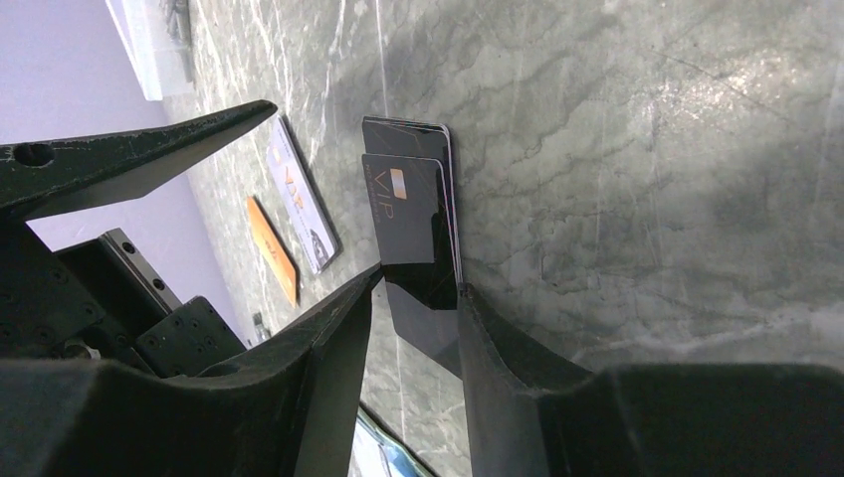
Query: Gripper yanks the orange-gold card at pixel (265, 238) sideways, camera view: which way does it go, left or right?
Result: Right.
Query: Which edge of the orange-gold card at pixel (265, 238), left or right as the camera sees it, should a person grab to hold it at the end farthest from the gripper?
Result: Left.
